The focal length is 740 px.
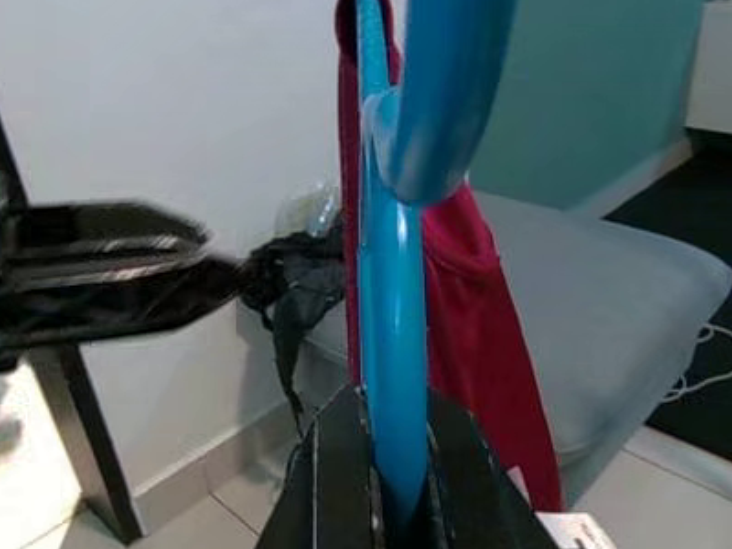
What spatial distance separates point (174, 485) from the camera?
1194 millimetres

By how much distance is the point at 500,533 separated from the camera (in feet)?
0.231

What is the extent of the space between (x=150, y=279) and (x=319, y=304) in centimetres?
86.4

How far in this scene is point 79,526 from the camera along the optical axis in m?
1.206

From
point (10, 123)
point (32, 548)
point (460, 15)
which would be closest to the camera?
point (460, 15)

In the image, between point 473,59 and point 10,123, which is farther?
point 10,123

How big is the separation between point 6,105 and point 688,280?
3.101 ft

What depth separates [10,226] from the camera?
192mm

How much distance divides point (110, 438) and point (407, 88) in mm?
1130

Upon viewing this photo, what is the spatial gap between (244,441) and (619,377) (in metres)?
0.654

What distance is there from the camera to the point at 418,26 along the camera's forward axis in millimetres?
57

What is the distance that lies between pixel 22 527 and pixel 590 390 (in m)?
0.971

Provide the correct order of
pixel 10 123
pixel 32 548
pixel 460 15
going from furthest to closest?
pixel 32 548
pixel 10 123
pixel 460 15

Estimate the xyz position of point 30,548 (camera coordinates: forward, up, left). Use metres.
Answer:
(1.176, -0.457, 0.562)

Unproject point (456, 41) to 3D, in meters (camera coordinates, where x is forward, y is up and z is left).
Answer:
(0.056, 0.018, -0.007)

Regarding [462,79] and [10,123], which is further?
[10,123]

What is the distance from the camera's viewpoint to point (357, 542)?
0.223 feet

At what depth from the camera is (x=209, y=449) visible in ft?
4.020

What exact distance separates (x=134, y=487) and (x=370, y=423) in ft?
3.859

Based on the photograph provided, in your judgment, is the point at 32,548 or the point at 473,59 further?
the point at 32,548

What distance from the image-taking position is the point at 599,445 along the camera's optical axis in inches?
35.81

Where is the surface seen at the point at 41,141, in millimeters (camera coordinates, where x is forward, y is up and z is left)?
(903, 167, 407)

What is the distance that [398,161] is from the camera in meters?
0.069
